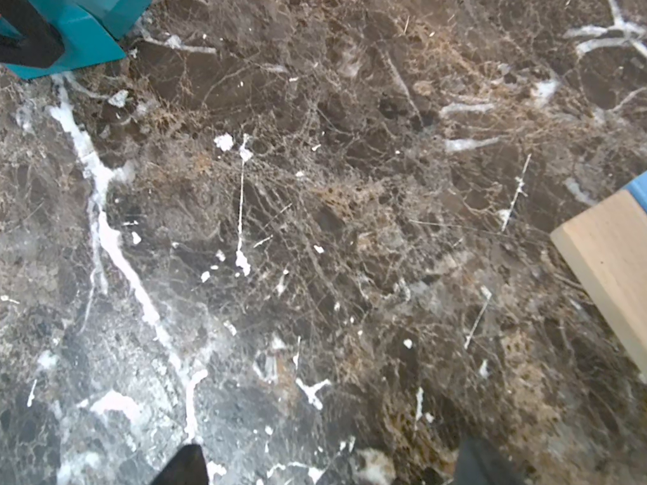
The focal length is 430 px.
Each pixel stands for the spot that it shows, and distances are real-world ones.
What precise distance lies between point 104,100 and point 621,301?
24.4 cm

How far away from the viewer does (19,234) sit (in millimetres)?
207

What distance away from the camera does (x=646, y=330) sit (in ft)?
0.48

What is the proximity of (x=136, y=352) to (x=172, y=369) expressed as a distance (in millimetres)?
18

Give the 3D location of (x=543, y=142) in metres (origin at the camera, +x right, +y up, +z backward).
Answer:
(0.096, 0.041, -0.181)

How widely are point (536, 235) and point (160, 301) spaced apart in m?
0.16

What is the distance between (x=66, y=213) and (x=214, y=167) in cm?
7.4

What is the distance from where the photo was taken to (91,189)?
20.7 cm

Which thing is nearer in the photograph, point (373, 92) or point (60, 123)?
point (373, 92)

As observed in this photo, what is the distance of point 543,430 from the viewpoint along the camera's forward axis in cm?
15.7

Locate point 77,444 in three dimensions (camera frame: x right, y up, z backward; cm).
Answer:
(-9.9, -7.6, -18.0)

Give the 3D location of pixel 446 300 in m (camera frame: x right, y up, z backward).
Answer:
(0.050, -0.021, -0.172)

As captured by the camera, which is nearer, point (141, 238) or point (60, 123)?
point (141, 238)

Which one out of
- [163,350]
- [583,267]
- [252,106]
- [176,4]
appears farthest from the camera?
[176,4]

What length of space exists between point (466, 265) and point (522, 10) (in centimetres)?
12.1

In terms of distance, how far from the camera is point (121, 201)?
20.3cm

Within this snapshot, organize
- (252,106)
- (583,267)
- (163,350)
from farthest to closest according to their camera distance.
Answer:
(252,106)
(163,350)
(583,267)

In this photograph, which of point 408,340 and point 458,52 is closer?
point 408,340

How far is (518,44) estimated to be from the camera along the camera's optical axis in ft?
0.63

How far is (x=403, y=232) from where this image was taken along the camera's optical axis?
0.18 meters

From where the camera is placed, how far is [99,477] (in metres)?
0.18

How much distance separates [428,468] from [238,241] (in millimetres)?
113

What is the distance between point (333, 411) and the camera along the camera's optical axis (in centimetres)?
16.8
